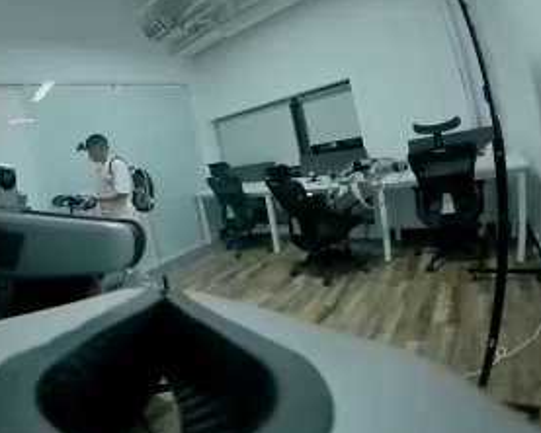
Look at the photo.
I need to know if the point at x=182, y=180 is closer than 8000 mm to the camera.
yes
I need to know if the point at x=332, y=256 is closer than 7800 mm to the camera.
yes
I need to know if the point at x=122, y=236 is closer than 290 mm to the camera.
yes
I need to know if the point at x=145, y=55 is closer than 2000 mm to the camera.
no
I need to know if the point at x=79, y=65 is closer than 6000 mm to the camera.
yes
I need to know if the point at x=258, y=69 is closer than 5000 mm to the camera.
yes
